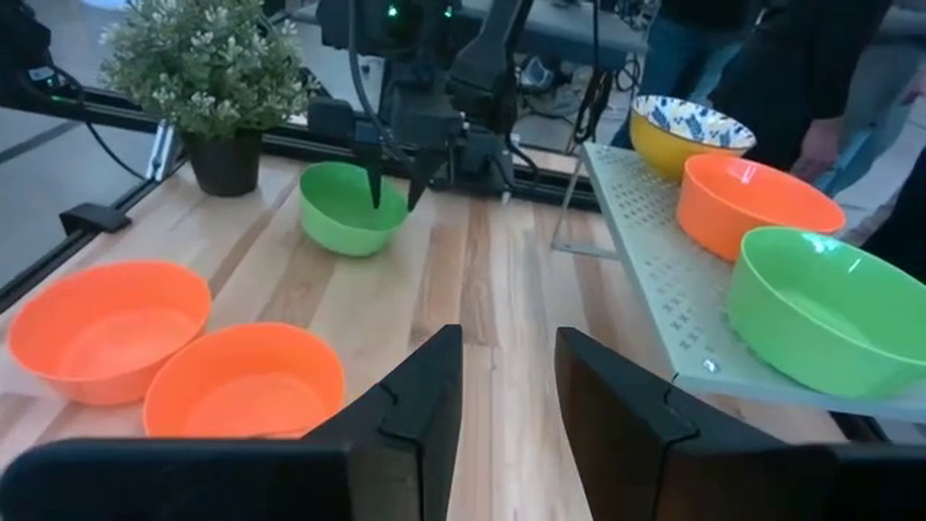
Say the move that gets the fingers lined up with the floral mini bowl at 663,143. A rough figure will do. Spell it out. one hundred sixty-six millimetres right, ten millimetres up
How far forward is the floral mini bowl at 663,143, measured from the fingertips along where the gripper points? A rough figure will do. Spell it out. three hundred thirty-five millimetres
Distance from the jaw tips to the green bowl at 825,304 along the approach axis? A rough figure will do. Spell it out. one hundred ninety-four millimetres
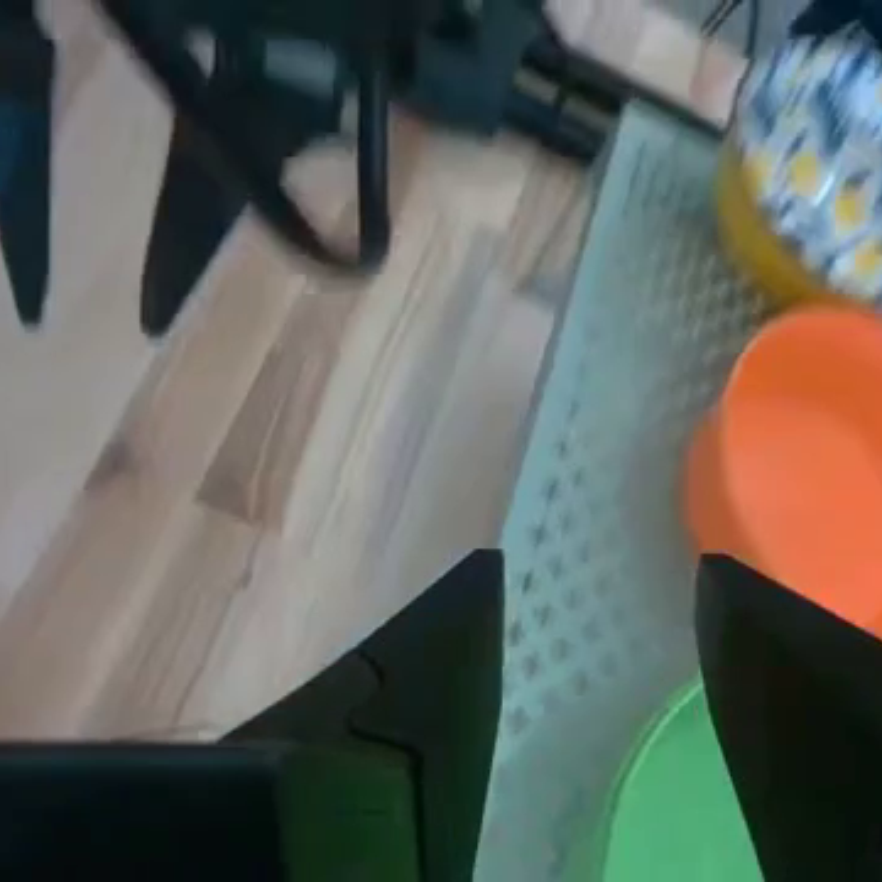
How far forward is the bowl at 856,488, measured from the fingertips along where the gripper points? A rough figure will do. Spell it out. one hundred sixty-six millimetres
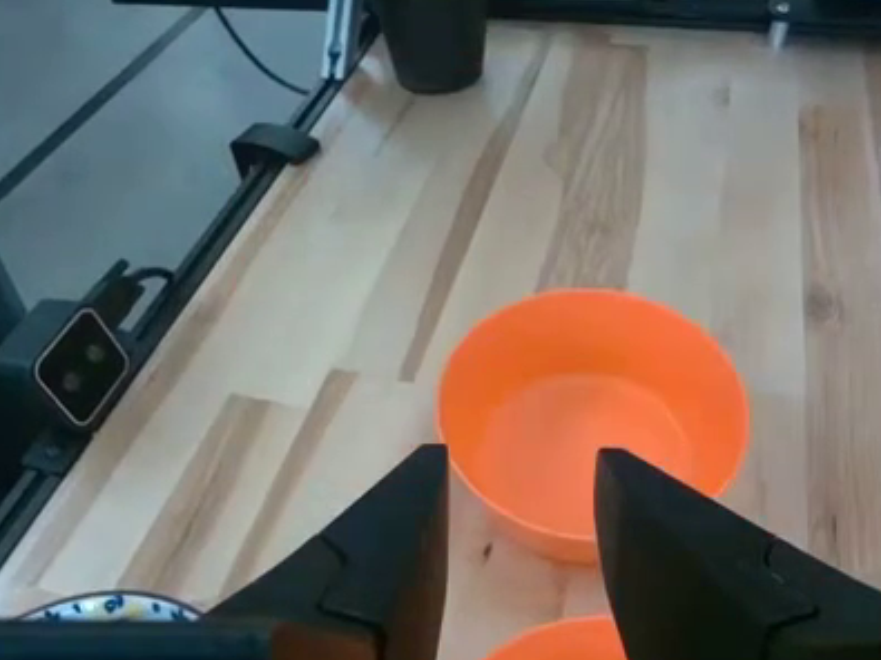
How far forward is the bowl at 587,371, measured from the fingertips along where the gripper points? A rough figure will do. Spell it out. two hundred seventeen millimetres
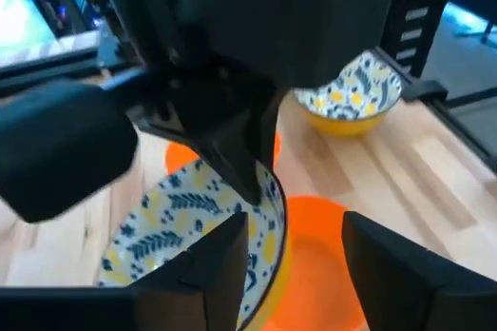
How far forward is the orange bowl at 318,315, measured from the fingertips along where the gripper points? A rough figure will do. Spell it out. ninety-three millimetres
